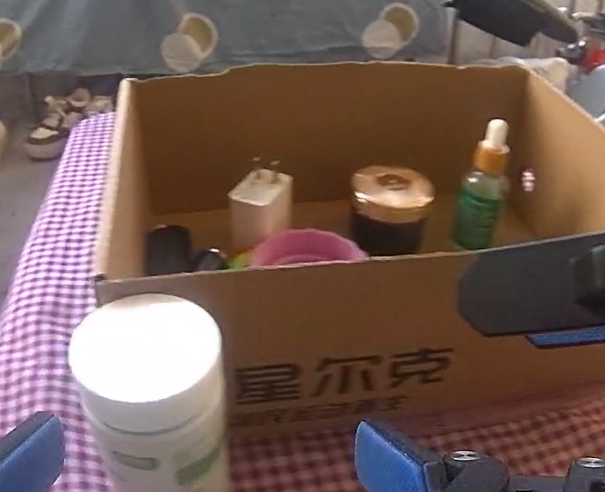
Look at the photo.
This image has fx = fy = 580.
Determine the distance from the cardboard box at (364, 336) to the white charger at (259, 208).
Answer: 0.147 m
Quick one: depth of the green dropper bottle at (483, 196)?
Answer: 0.378 m
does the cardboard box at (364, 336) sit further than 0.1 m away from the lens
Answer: Yes
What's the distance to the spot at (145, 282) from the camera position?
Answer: 0.199 m
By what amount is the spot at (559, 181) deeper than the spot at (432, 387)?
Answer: 0.116 m
